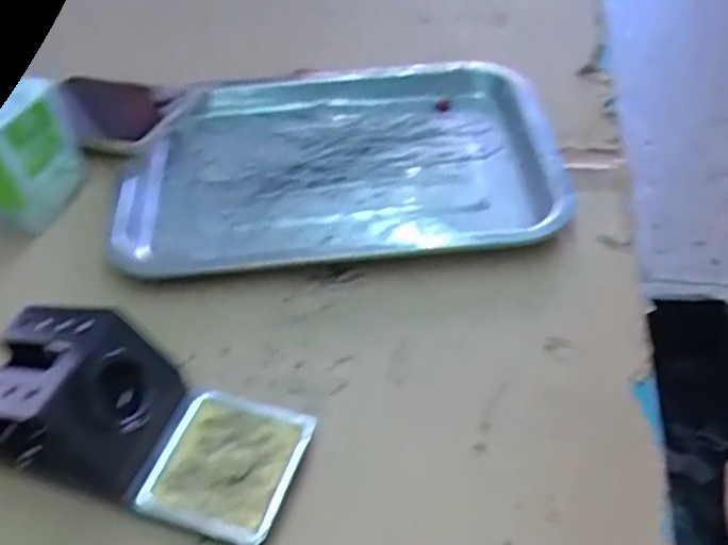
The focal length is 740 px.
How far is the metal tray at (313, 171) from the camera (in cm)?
53.6
